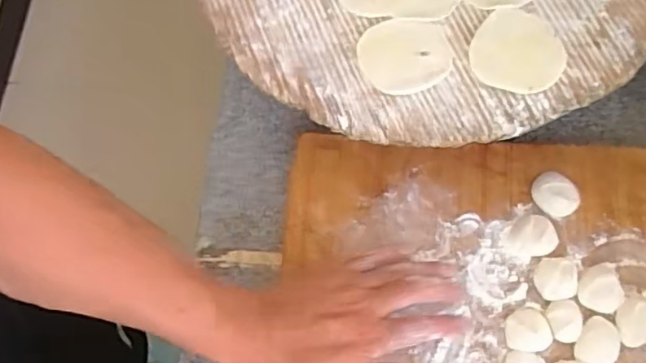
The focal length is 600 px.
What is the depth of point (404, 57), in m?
0.460
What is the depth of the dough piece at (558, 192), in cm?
52.5
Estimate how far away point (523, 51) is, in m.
0.460
